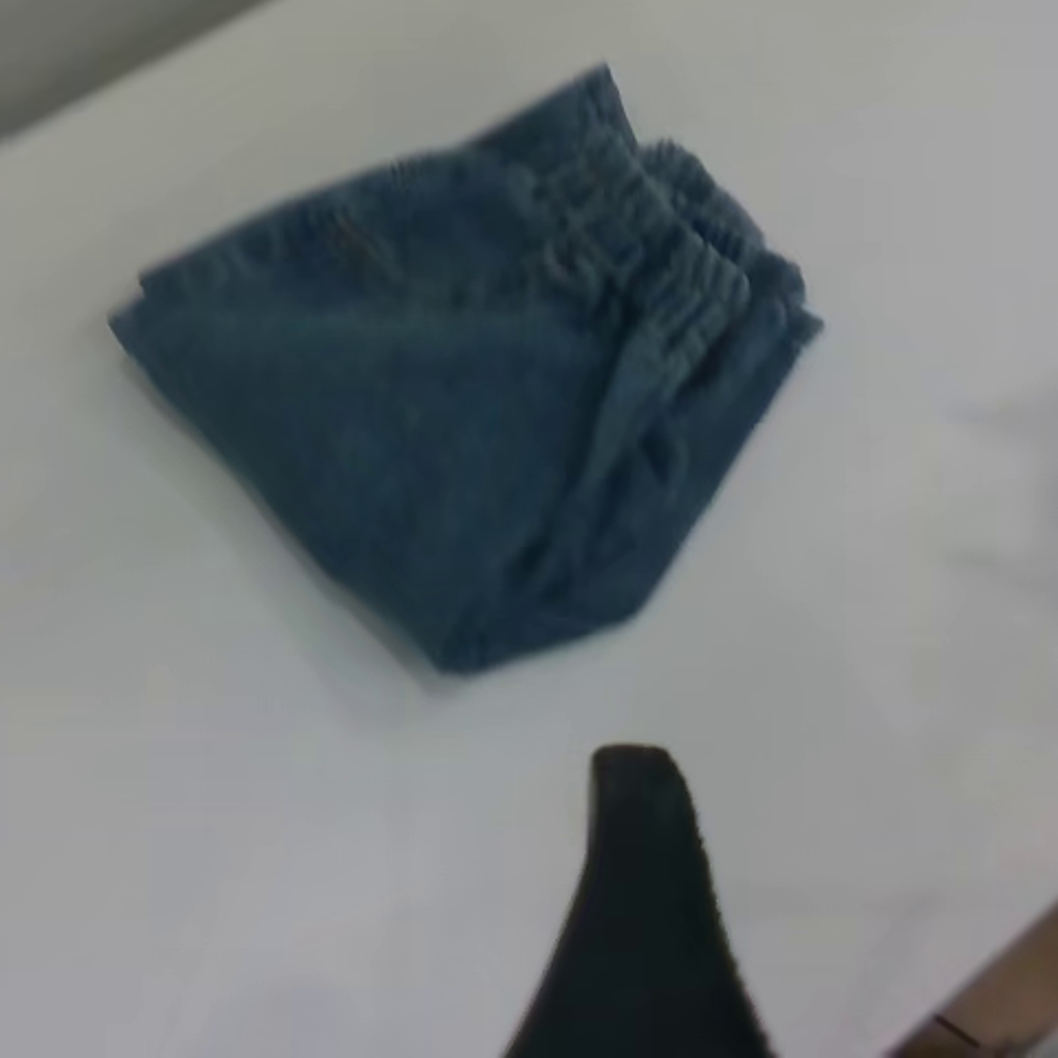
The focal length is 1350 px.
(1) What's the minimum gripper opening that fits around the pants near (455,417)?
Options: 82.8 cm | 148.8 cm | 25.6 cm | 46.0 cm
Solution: 25.6 cm
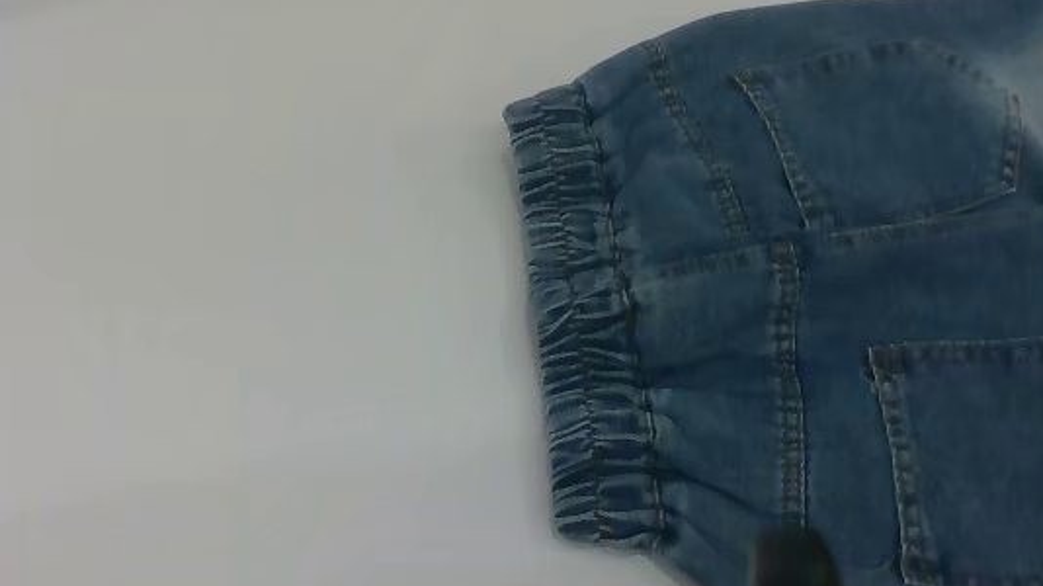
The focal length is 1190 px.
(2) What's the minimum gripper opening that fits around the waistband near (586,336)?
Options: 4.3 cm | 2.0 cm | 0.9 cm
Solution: 4.3 cm
